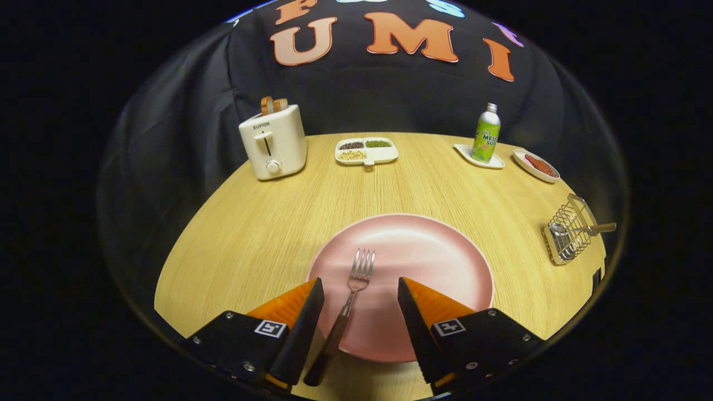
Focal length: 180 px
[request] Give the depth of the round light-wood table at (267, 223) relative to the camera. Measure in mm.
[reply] 284 millimetres
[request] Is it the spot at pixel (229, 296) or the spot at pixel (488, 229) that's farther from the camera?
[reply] the spot at pixel (488, 229)
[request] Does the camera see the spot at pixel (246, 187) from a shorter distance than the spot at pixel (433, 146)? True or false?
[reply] true
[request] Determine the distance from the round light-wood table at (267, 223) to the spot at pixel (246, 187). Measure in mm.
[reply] 172 millimetres
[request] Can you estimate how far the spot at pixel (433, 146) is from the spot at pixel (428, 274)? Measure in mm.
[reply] 467 millimetres
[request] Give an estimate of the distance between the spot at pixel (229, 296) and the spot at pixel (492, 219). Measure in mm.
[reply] 441 millimetres
